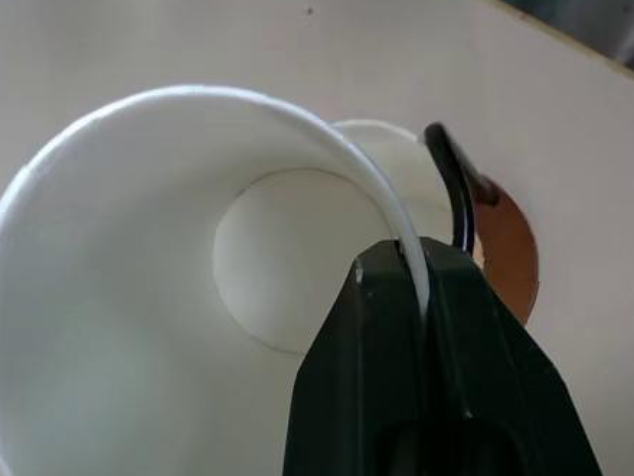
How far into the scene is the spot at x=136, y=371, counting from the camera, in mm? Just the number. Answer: 115
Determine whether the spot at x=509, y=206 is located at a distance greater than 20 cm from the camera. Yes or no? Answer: yes
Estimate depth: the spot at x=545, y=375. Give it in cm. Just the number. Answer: 6.3
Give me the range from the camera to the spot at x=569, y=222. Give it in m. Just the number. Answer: 0.249
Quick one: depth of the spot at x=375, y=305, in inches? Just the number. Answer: 2.7
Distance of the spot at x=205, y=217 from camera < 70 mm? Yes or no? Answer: no
